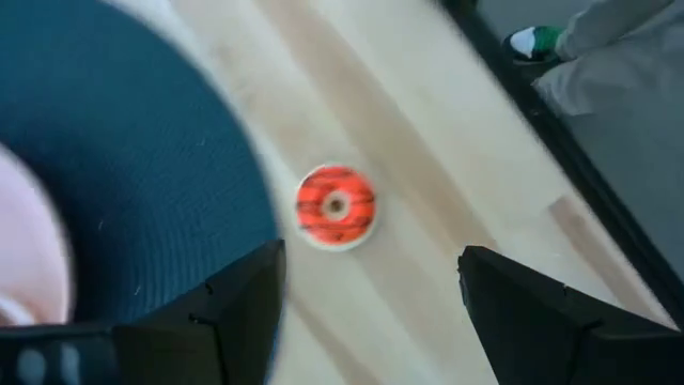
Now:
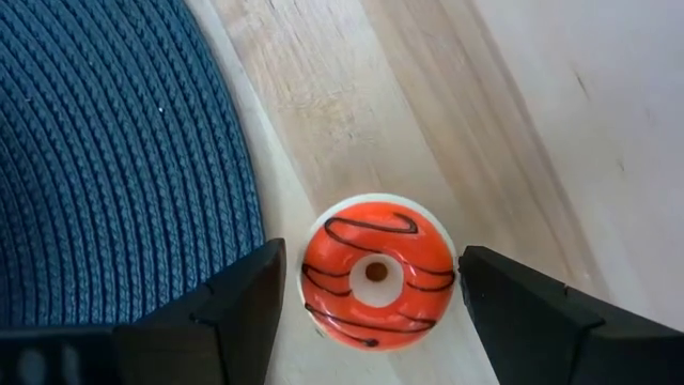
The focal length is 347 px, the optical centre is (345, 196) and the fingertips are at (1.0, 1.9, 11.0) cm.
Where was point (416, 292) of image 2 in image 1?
[356, 207]
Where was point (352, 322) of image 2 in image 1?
[326, 227]
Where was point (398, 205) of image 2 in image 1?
[340, 167]
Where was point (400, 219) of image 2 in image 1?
[342, 171]
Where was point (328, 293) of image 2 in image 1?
[311, 215]
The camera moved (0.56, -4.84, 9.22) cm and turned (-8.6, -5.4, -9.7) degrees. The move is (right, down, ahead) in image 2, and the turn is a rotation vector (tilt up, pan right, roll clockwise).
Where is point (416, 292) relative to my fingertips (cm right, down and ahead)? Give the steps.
Same point in image 1: (356, 207)
Lens distortion: small
Corrected for the turn = (356, 207) rotated by (8.6, 5.4, 9.7) degrees = (391, 159)
Shift in y = 159 - 292 = -133 px
Pixels from centre = 159 - 196 = -37 px
Depth = (focal length * move down - pixels from centre * move ahead) / shift = (347 * (-4.84) - (-37) * 9.22) / (-133) = (-1679.48 - (-341.14)) / (-133) = -1338.34 / (-133) = 10.1 cm
Right of the camera = (x - centre x) * depth / focal length = (416 - 345) * 10.1 / 347 = 2.1 cm
Down from the camera = (y - centre y) * depth / focal length = (292 - 196) * 10.1 / 347 = 2.8 cm
From the fingertips = (right, down, depth) - fingertips = (2.1, 2.8, 10.1) - (1.0, 1.9, 11.0) = (1.1, 0.9, -0.9) cm
Is that point where the fingertips would close? yes
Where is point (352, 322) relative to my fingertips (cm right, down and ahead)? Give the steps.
Same point in image 1: (326, 227)
Lens distortion: small
Corrected for the turn = (326, 227) rotated by (8.6, 5.4, 9.7) degrees = (358, 174)
Shift in y = 174 - 322 = -148 px
Pixels from centre = 174 - 196 = -22 px
Depth = (focal length * move down - pixels from centre * move ahead) / shift = (347 * (-4.84) - (-22) * 9.22) / (-148) = (-1679.48 - (-202.84)) / (-148) = -1476.64 / (-148) = 10.0 cm
Right of the camera = (x - centre x) * depth / focal length = (352 - 345) * 10.0 / 347 = 0.2 cm
Down from the camera = (y - centre y) * depth / focal length = (322 - 196) * 10.0 / 347 = 3.6 cm
From the fingertips = (right, down, depth) - fingertips = (0.2, 3.6, 10.0) - (1.0, 1.9, 11.0) = (-0.8, 1.7, -1.0) cm
Is that point where the fingertips would close? maybe
